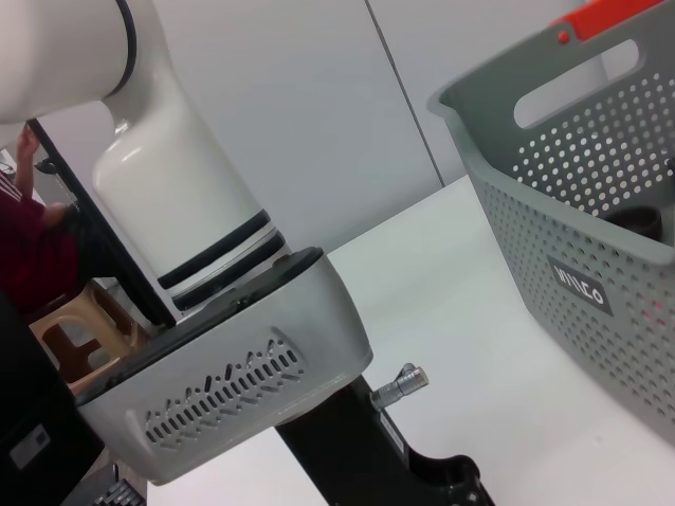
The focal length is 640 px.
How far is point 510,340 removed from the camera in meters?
0.497

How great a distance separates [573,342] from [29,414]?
0.632 meters

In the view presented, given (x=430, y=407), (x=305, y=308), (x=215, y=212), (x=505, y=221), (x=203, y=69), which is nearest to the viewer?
(x=305, y=308)

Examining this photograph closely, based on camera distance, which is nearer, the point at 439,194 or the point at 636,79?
the point at 636,79

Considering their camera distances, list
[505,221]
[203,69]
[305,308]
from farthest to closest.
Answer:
1. [203,69]
2. [505,221]
3. [305,308]

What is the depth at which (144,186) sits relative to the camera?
256mm

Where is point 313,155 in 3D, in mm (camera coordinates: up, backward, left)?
(118, -775, 29)

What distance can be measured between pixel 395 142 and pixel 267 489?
17.88 inches

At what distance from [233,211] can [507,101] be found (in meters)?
0.289

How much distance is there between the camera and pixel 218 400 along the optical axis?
0.233 m

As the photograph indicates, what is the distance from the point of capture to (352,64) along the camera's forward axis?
74.2cm

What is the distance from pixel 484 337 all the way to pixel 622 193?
0.547 ft

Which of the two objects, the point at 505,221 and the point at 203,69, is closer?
the point at 505,221

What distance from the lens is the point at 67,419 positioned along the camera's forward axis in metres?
0.811

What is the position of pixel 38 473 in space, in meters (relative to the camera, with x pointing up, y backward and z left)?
(-0.260, -0.765, 0.352)

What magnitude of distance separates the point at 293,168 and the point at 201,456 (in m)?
0.564

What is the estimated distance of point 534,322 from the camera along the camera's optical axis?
503mm

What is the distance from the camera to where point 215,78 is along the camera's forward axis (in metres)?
0.721

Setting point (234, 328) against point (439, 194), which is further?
point (439, 194)

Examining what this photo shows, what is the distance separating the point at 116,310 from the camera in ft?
7.929

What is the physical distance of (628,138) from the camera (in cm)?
51.7

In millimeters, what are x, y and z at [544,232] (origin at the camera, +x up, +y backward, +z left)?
(11, -354, -114)

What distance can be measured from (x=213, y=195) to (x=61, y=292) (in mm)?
2185
